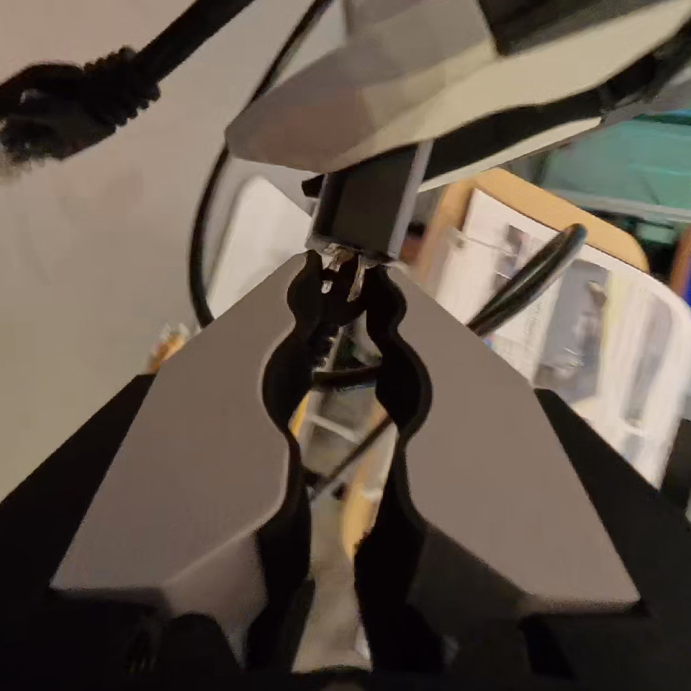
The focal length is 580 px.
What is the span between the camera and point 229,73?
1.362ft

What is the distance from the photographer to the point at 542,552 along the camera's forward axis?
6.9 centimetres

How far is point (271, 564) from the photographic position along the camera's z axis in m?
0.07

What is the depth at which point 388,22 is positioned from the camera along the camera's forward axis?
10.3cm

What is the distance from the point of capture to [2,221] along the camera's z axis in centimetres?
28.7

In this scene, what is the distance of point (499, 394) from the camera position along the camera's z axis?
93 millimetres

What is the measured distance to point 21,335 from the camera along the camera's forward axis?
0.32 metres

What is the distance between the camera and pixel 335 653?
4.32 meters

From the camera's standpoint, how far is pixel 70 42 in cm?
29.4
